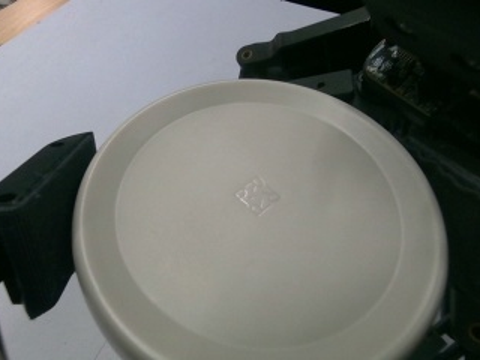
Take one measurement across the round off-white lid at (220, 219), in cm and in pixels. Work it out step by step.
Real span ≈ 7.9 cm
Edges: (74, 219), (441, 219)
Span in pixels = 441 − 74 = 367 px
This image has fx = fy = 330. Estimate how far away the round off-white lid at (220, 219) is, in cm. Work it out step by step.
Distance from the camera = focal length × real span ÷ span in pixels = 330 × 7.9 ÷ 367 = 7.1 cm
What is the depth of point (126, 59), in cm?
36.3
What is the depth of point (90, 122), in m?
0.307
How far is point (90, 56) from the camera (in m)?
0.367
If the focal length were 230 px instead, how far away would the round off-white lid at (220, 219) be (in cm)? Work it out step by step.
Distance from the camera = focal length × real span ÷ span in pixels = 230 × 7.9 ÷ 367 = 5.0 cm
